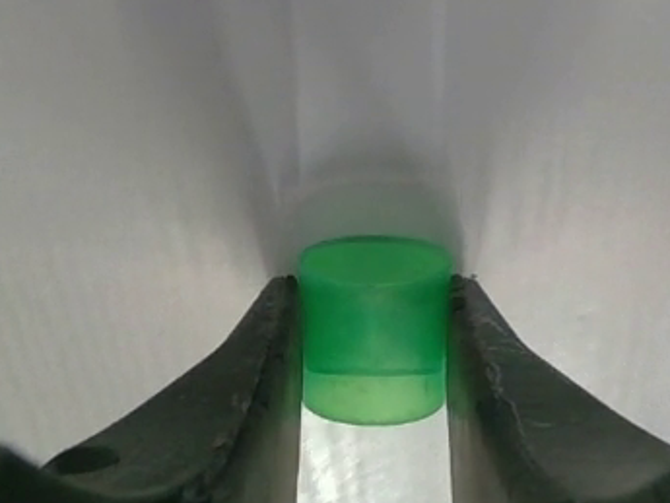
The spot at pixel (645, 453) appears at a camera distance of seventy-five millimetres.
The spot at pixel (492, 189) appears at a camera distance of one hundred forty millimetres.
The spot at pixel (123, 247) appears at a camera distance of one hundred forty-seven millimetres.
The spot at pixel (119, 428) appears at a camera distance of eighty-five millimetres.
